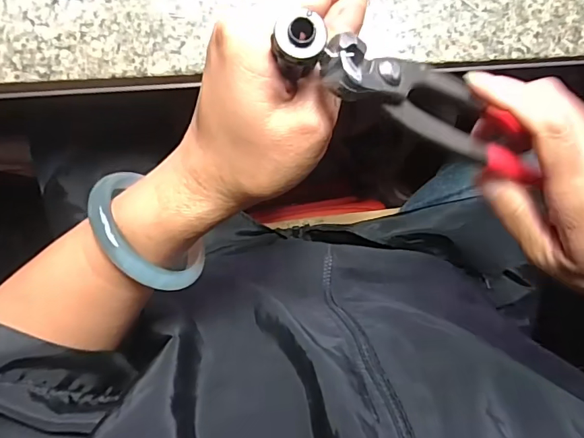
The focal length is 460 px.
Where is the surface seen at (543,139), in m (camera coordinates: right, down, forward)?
(0.111, -0.036, 0.190)

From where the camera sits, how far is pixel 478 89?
20.1 cm

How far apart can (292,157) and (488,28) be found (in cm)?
24.5

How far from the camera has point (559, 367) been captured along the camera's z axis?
1.126 feet

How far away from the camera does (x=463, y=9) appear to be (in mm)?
332

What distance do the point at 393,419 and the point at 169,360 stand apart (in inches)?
4.67

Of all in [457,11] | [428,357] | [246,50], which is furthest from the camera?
[457,11]

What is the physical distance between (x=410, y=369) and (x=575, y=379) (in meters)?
0.138

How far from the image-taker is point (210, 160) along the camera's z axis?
0.196 m

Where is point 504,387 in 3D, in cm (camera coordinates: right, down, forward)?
(12.1, 9.2, 26.4)

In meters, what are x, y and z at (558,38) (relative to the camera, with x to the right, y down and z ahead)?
(0.212, -0.143, 0.333)

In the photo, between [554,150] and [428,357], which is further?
[428,357]

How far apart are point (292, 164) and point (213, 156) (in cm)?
3.3

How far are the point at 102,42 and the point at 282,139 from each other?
0.219 meters

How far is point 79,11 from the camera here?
1.077 feet

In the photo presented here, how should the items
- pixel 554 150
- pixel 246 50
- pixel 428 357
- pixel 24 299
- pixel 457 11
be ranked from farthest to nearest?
pixel 457 11
pixel 428 357
pixel 24 299
pixel 554 150
pixel 246 50

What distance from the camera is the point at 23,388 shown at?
0.834 ft

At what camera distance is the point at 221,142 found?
189 millimetres

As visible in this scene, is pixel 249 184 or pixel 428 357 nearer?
pixel 249 184

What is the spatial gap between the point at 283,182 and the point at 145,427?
12.3cm

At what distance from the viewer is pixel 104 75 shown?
1.087 ft

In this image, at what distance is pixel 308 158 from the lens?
18.9cm
